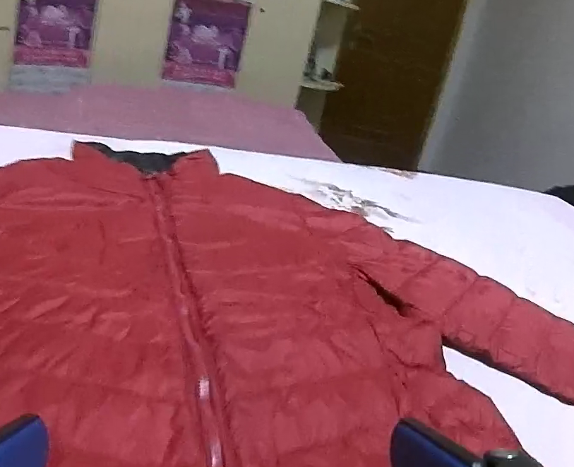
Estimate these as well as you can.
1. Tell me how far into the scene the dark-lined collar at pixel x=142, y=159 sits, measured from the camera. Measure in inches. Reply in plain English.
25.7 inches or so.
2. For the bed at pixel x=552, y=254 and the red puffer jacket at pixel x=178, y=311, how much farther from the camera is the first, in inches? Reply in plain English.
15.6 inches behind.
3. What is the Euclidean distance between the red puffer jacket at pixel x=178, y=311 and the bed at pixel x=552, y=254, in inches? Reply in plain English.
My estimate is 25.5 inches.
4. please estimate depth for the zip at pixel x=192, y=353
Measure in inches. Reply in plain English.
It's roughly 13.3 inches from the lens.
5. Tell me the distance from the viewpoint to pixel x=439, y=364. Measure in inches. Reply in plain English.
Close to 16.5 inches.
6. So how far is the zip at pixel x=192, y=353 from the dark-lined collar at pixel x=142, y=159, in inches? Reply in plain English.
That's roughly 14.9 inches.
